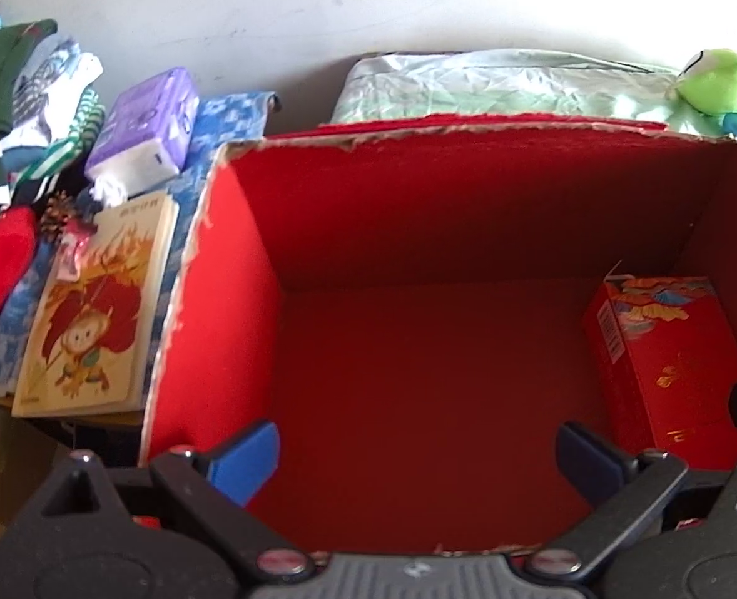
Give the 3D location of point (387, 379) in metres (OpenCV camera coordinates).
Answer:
(0.011, 0.049, 0.282)

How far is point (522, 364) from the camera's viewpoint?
27.5 cm

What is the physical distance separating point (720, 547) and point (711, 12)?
686mm

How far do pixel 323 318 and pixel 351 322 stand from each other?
0.019 metres

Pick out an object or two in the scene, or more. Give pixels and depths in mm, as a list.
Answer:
- red cardboard box (233,272): 230 mm
- purple tissue pack (147,124): 409 mm
- red gift box (676,360): 214 mm
- monkey picture book (95,310): 339 mm

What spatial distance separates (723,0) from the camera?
38.6cm

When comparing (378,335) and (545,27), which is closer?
(378,335)

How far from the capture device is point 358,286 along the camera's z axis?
31.9 centimetres

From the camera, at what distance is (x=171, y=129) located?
0.429 meters

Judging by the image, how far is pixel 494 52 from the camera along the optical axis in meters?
0.496

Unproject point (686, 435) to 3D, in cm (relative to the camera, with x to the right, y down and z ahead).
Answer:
(15.9, 6.9, 18.9)

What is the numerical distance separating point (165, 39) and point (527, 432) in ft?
2.179

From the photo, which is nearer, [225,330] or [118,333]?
[225,330]

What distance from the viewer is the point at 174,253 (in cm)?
37.9

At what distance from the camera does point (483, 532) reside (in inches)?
8.77

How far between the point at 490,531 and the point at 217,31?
649 mm

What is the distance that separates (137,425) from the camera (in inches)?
11.87

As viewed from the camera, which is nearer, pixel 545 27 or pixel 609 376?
pixel 609 376
